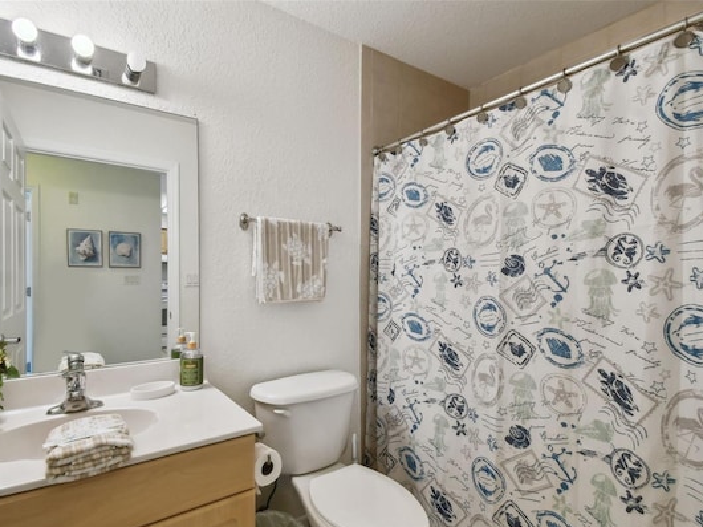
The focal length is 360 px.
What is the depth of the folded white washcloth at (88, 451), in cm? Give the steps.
Edges: (44, 458), (133, 440)
Physical span ≈ 19.5 cm
Span in the image = √((133 - 44)² + (458 - 440)²) = 91 px
Distance = focal length × physical span / span in the image = 360 × 19.5 / 91 = 77.1 cm
